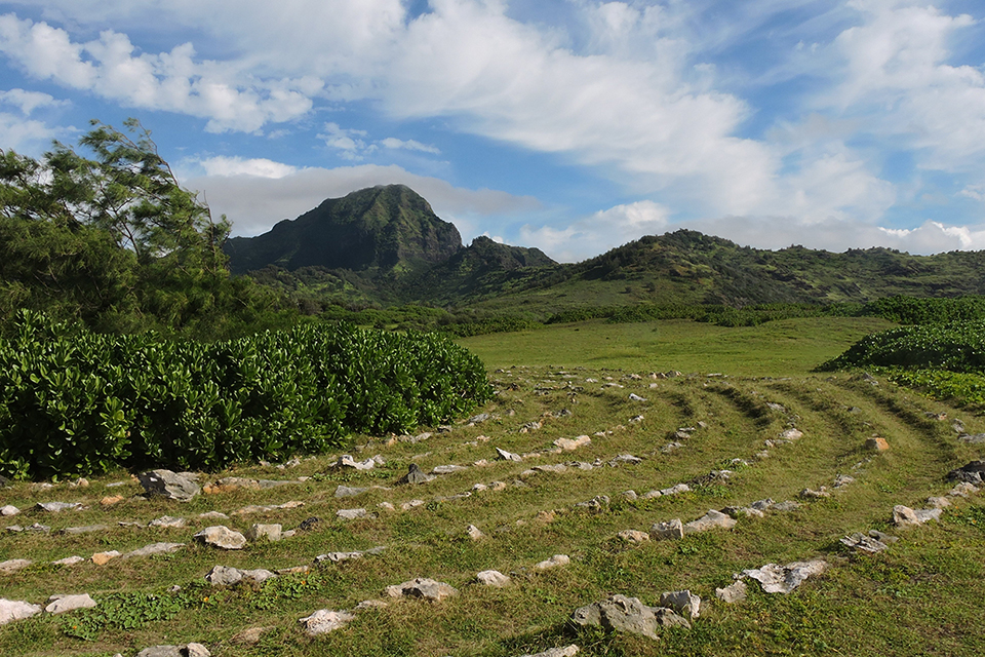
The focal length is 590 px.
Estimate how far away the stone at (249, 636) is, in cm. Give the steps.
Endpoints: (233, 636), (274, 628)
Actual size ≈ 33.6 cm
Size in the image = √((274 - 233)² + (636 - 628)²) = 42 px
Distance from the camera = focal length × actual size / size in the image = 590 × 33.6 / 42 = 472.0 cm
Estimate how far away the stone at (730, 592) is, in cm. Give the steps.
Endpoints: (715, 596), (746, 586)
Actual size ≈ 29.4 cm
Size in the image = √((746 - 715)² + (596 - 586)²) = 33 px
Distance from the camera = focal length × actual size / size in the image = 590 × 29.4 / 33 = 525.6 cm
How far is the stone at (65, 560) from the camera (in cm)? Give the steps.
Endpoints: (54, 565), (83, 557)
Actual size ≈ 32.8 cm
Size in the image = √((83 - 54)² + (565 - 557)²) = 30 px
Distance from the camera = focal length × actual size / size in the image = 590 × 32.8 / 30 = 645.1 cm
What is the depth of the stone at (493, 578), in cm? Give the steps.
Endpoints: (476, 574), (510, 582)
Actual size ≈ 33.8 cm
Size in the image = √((510 - 476)² + (582 - 574)²) = 35 px
Distance from the camera = focal length × actual size / size in the image = 590 × 33.8 / 35 = 569.8 cm
